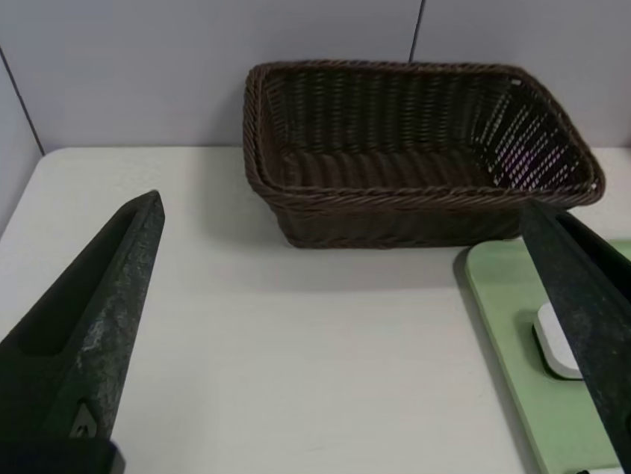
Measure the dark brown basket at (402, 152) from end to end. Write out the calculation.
Real span ~ 29.2 cm
Opposite edges: (244, 154), (591, 154)
Apparent span = 591 - 244 = 347 px
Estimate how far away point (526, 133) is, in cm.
48.2
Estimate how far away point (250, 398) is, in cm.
35.1
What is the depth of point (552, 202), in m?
0.370
